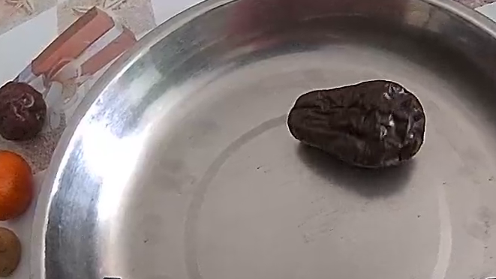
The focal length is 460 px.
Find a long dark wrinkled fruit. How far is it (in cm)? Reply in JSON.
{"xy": [371, 125], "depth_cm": 17.6}
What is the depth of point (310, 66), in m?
0.222
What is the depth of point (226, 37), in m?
0.217
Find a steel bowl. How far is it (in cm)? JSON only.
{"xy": [271, 264], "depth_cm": 18.6}
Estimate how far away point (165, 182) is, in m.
0.208
